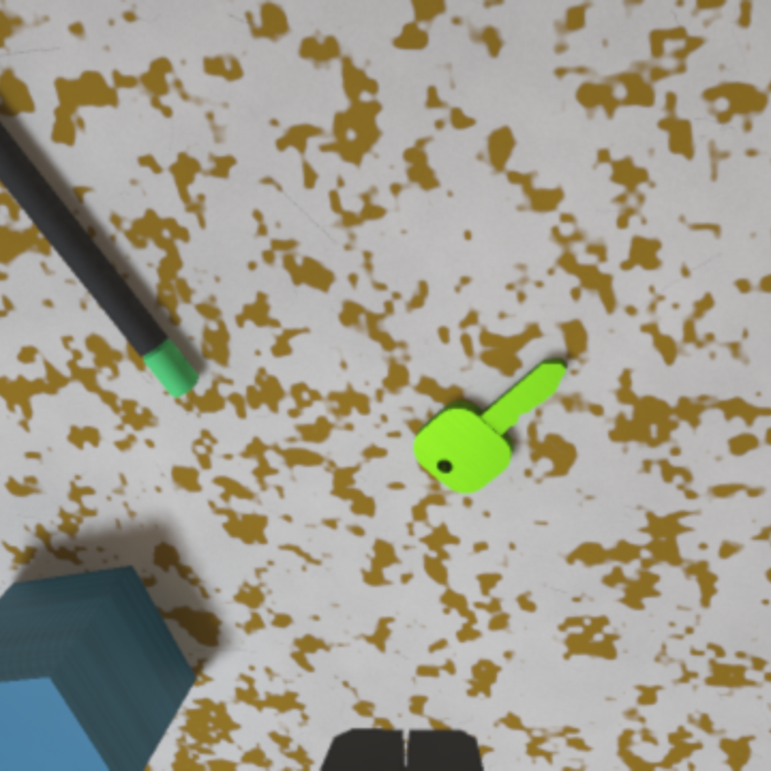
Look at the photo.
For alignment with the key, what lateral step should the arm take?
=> Right: 0.7 cm.
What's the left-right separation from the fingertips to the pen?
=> Left: 9.3 cm.
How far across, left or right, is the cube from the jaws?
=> Left: 9.5 cm.
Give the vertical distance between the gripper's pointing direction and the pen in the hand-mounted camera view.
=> Up: 0.6 cm.
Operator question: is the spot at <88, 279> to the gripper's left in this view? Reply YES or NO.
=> YES.
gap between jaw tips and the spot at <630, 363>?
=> ~13.2 cm.
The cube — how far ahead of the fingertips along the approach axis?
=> ~10.4 cm.
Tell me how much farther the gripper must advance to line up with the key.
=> ~12.4 cm.
